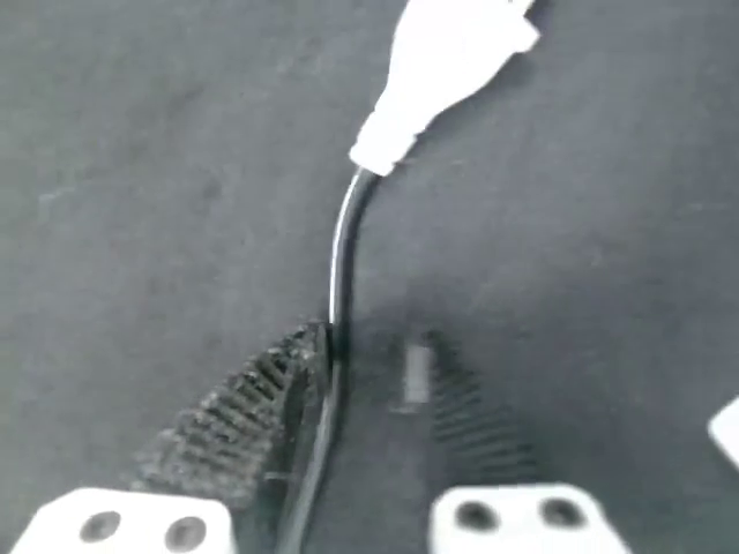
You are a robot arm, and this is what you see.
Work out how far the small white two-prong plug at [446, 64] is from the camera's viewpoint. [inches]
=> 4.0
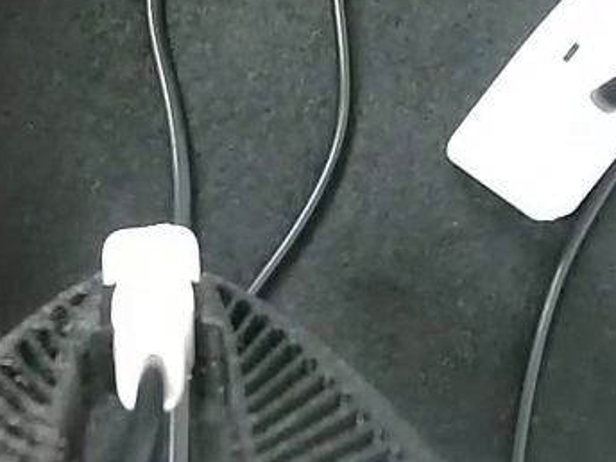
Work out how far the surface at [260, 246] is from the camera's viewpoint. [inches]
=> 7.6
